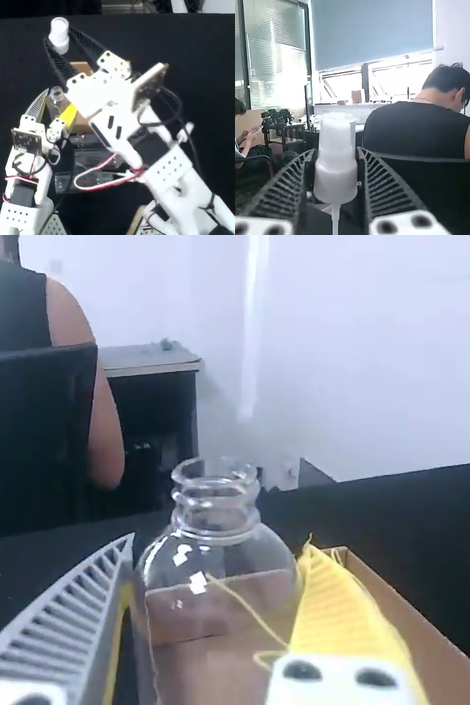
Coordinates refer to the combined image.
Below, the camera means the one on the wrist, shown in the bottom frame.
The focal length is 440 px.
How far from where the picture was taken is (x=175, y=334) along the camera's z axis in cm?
205.8

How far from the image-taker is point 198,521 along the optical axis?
0.108m

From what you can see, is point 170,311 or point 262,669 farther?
point 170,311

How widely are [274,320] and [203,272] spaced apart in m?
0.611

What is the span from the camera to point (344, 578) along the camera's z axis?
0.110 meters

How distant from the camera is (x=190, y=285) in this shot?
2.068 meters

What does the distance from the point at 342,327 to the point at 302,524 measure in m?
0.863

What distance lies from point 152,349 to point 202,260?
42.9 cm

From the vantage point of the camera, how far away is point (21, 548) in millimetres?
422

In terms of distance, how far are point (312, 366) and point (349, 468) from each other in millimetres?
328

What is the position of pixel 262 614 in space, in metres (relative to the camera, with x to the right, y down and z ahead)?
(0.006, 0.034, 0.105)

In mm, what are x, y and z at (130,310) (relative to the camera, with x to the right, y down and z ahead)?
(-481, -729, 2001)

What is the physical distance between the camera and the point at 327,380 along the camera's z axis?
4.259 ft

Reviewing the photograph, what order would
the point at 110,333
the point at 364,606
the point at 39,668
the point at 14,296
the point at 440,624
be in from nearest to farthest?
the point at 39,668, the point at 364,606, the point at 440,624, the point at 14,296, the point at 110,333

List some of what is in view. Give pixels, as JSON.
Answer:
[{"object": "clear bottle", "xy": [215, 529]}, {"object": "cardboard box", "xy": [402, 628]}]

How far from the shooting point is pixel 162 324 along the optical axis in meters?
2.036

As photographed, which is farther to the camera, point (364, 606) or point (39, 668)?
point (364, 606)

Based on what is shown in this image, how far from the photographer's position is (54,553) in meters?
0.416
